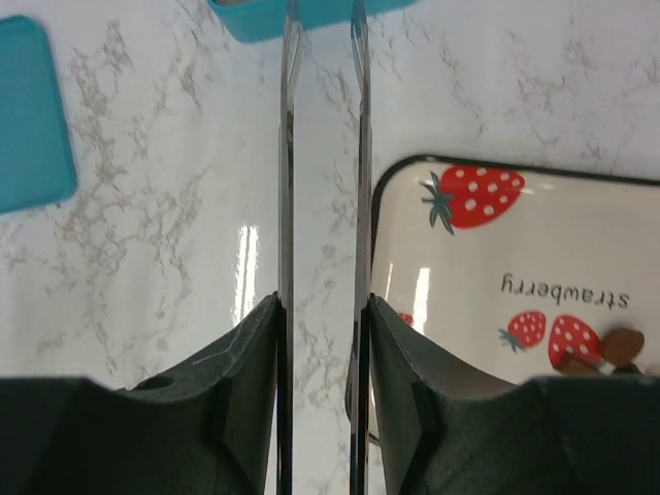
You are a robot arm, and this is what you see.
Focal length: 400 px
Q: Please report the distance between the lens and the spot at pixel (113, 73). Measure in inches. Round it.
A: About 15 inches
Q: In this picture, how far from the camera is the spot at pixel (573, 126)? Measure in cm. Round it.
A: About 35 centimeters
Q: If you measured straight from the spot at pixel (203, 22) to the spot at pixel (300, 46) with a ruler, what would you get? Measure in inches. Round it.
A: About 4 inches
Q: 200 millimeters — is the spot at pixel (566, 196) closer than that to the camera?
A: No
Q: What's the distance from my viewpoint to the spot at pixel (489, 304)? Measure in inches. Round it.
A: About 14 inches
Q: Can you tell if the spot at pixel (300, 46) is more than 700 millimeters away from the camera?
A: No
